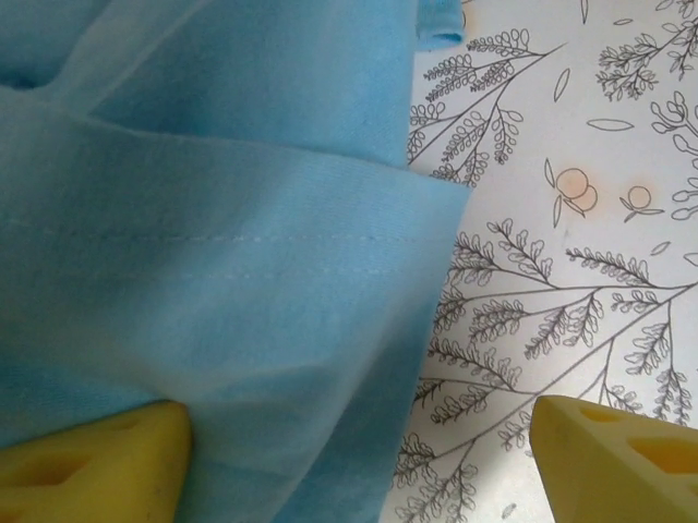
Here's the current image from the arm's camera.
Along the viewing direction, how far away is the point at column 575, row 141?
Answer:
About 12.3cm.
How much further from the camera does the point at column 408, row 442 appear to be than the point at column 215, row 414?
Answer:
About 2.2cm.
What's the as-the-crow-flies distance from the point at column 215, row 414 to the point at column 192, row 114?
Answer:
About 6.4cm.
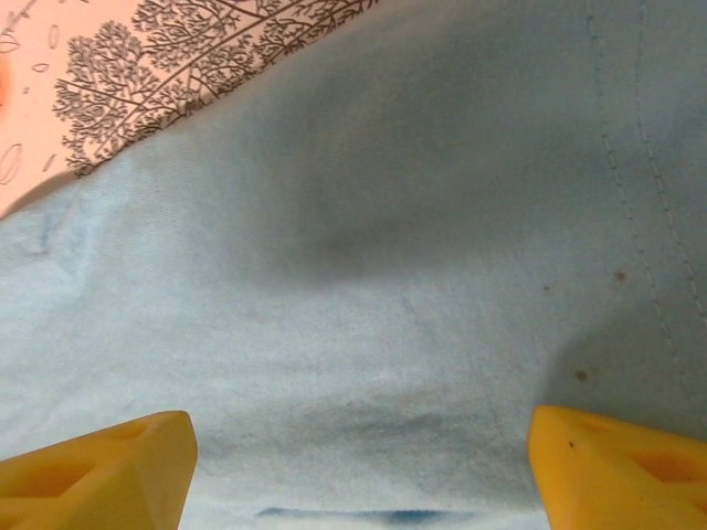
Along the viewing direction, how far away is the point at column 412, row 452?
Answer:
About 10.9cm.
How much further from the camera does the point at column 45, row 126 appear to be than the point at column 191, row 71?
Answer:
About 2.6cm.
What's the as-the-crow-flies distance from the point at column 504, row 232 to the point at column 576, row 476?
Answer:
About 4.9cm.
